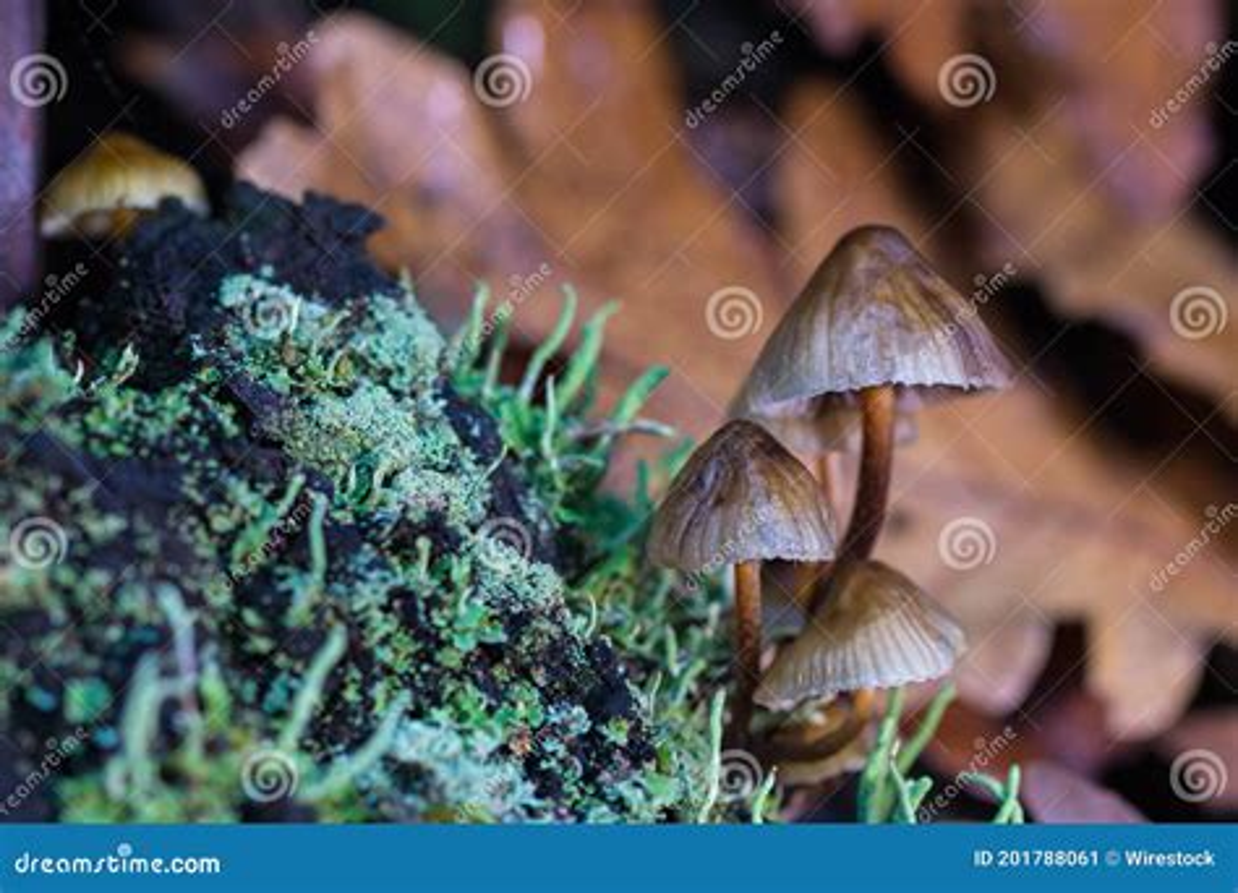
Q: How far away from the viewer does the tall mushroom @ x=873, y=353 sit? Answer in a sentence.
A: It's roughly 155 mm from the lens.
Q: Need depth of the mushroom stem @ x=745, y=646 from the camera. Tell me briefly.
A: Roughly 164 mm.
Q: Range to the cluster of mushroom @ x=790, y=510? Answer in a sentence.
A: I'd estimate 153 mm.
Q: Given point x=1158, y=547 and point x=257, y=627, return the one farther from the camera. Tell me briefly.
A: Probably point x=1158, y=547.
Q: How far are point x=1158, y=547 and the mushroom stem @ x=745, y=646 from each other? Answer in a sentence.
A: They're about 65 mm apart.
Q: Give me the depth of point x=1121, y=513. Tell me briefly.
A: Depth: 214 mm.
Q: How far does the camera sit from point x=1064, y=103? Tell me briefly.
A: Roughly 222 mm from the viewpoint.
